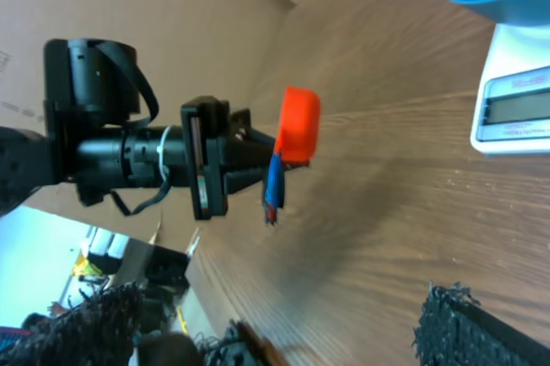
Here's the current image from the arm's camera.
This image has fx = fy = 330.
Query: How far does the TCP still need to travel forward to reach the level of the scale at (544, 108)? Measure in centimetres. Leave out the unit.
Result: 16.6
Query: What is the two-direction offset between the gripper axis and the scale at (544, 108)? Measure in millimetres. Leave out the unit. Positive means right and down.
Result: [+186, -21]
